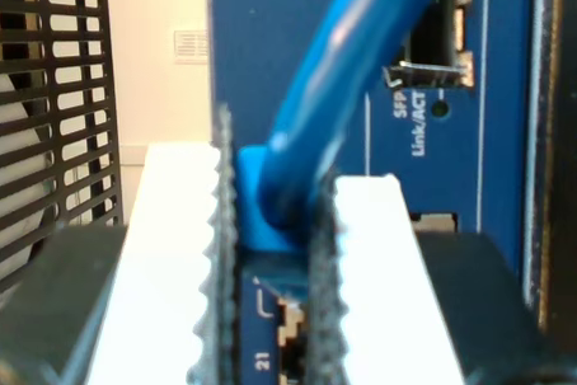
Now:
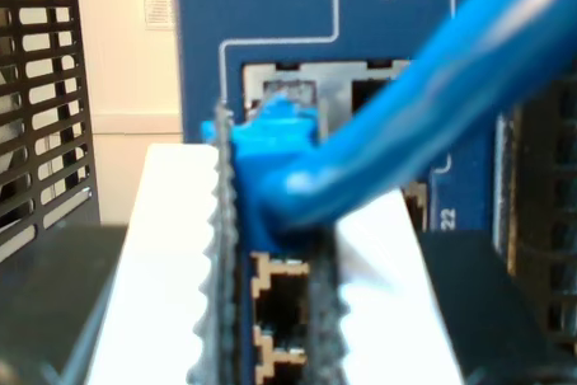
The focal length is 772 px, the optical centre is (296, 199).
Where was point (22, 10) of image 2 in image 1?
[59, 45]
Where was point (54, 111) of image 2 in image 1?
[83, 142]
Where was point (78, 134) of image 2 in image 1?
[106, 164]
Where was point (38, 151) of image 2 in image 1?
[67, 182]
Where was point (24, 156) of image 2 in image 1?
[53, 187]
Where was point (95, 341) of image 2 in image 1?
on the gripper
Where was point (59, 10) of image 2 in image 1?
[94, 42]
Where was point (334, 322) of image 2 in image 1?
on the gripper
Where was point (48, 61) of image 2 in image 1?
[82, 92]
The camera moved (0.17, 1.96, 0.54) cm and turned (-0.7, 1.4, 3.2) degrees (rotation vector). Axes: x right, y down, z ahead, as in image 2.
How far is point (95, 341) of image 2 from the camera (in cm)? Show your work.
In image 1: it moves with the camera, so can't triangulate
Depth by eye ≈ 7.4 cm
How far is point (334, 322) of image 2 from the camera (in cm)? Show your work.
In image 1: it moves with the camera, so can't triangulate
Depth by eye ≈ 7.9 cm
